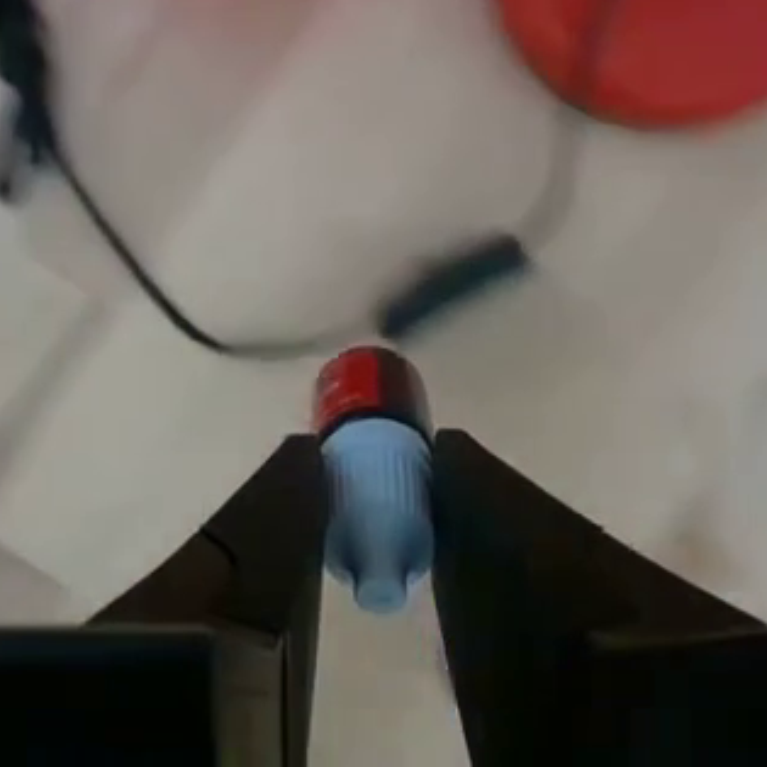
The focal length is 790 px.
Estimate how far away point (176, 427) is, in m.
0.311
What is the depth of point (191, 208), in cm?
31.0
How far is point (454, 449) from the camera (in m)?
0.100
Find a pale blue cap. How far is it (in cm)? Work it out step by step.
Location: (371, 473)
Endpoints: (375, 419), (381, 611)
Apparent span = √((381 - 375)² + (611 - 419)²) = 192 px
Real span ≈ 2.4 cm
Depth = focal length × real span / apparent span = 790 × 2.4 / 192 = 9.9 cm
